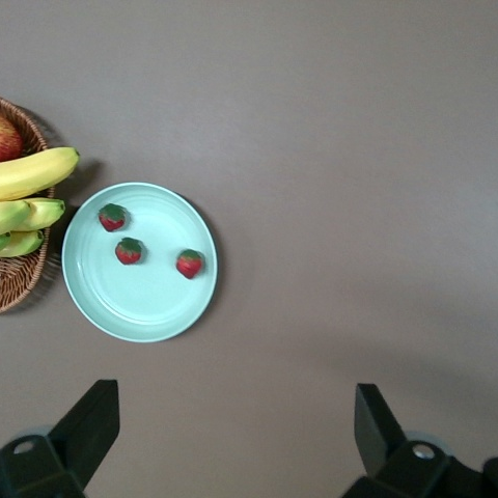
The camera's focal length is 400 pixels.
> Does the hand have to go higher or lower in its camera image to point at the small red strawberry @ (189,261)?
up
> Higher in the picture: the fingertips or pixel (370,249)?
pixel (370,249)
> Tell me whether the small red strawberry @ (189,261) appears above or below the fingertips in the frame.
above
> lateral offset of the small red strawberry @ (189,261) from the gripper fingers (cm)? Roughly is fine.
left: 8
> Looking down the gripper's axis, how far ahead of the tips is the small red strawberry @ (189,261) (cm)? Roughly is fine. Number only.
31
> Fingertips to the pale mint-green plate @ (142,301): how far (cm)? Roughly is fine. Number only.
38
